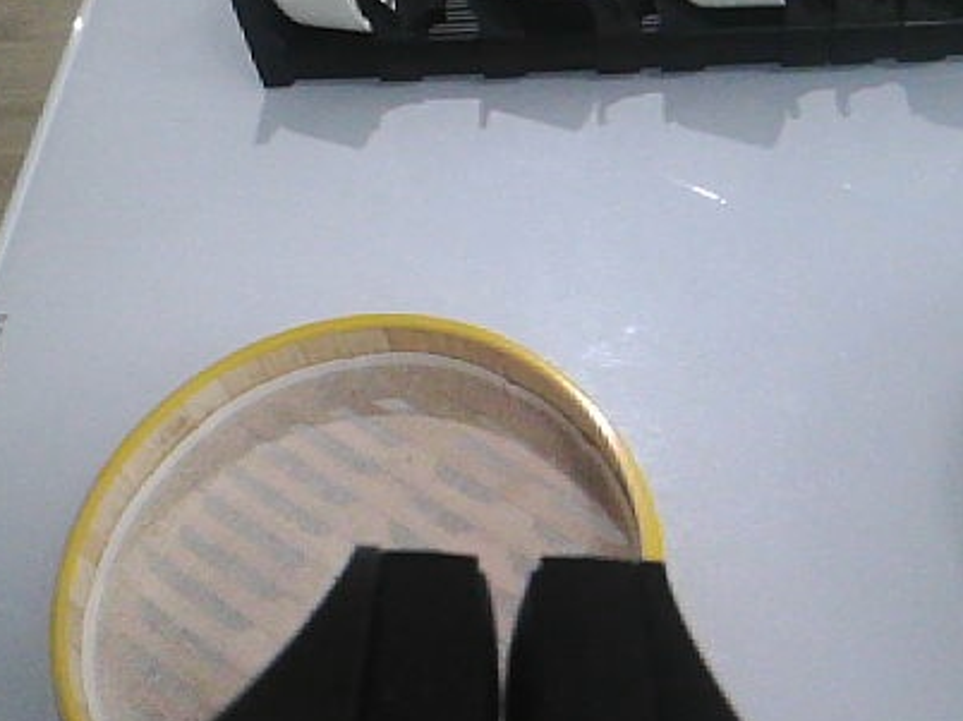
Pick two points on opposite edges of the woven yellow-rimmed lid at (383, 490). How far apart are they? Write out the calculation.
Real size ≈ 21.0 cm
Endpoints: (53, 618), (594, 409)
Apparent size = sqrt((594 - 53)^2 + (618 - 409)^2) = 580 px
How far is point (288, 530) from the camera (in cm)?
47.3
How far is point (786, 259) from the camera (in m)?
0.548
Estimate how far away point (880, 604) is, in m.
0.454
